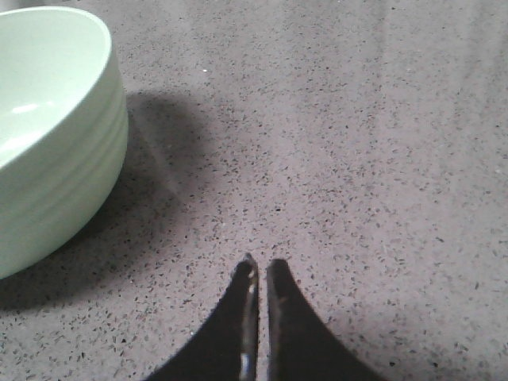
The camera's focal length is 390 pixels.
1. What about the bowl seen at (75, 162), within 25 centimetres of the jaw tips? Yes or no?
Yes.
